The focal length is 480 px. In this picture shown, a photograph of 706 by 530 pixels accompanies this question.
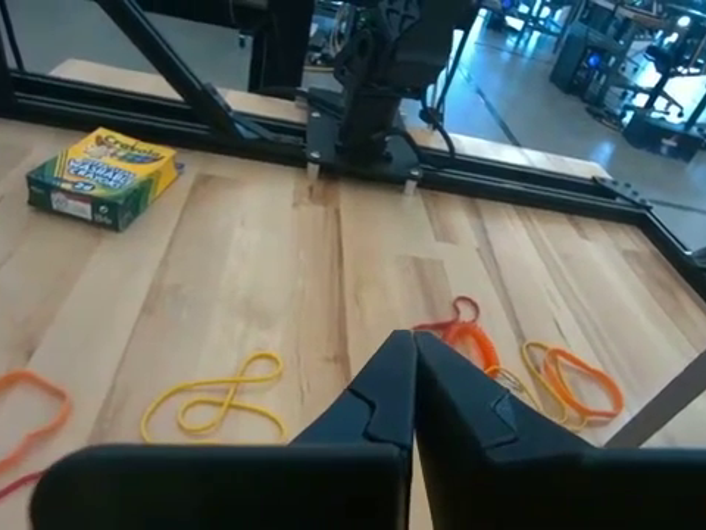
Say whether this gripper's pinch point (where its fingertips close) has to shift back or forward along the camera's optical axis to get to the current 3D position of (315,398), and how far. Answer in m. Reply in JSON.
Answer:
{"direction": "forward", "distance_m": 0.183}

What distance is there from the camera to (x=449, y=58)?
1.439 feet

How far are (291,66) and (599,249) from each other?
62.4 cm

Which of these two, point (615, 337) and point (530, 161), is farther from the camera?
point (530, 161)

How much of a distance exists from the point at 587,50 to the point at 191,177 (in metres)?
4.817

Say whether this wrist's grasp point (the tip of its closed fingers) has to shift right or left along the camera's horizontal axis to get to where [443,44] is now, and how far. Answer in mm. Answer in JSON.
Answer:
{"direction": "right", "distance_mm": 66}

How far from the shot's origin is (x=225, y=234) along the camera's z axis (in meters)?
0.398

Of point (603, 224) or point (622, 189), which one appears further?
point (622, 189)

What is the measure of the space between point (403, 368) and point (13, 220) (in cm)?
38.1

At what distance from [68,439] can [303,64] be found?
2.540 ft

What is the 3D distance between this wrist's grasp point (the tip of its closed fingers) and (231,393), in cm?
19.9

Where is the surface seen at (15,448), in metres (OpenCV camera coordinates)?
(-0.163, 0.088, 0.235)

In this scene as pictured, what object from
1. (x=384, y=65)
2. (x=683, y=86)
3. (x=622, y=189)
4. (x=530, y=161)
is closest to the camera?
(x=384, y=65)

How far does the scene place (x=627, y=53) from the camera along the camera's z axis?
13.188 ft

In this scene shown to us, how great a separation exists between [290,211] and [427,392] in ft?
1.235

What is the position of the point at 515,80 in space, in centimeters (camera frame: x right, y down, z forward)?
(158.0, -179.0, 454.1)

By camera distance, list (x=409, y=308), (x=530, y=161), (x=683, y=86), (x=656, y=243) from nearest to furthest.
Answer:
1. (x=409, y=308)
2. (x=656, y=243)
3. (x=530, y=161)
4. (x=683, y=86)

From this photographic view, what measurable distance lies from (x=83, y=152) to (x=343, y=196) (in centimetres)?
23.1

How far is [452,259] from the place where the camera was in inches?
17.26

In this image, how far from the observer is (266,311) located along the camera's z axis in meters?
0.340

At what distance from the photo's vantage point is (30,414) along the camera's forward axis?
249 millimetres

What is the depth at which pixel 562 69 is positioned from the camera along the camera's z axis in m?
4.499

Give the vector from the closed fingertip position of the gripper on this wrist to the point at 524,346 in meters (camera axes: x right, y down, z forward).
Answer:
(0.118, 0.045, 0.257)

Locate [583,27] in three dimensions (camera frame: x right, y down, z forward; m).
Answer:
(2.132, -2.198, 4.287)

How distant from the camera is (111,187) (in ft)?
1.239

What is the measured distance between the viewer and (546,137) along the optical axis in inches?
134.33

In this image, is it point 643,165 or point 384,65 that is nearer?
point 384,65
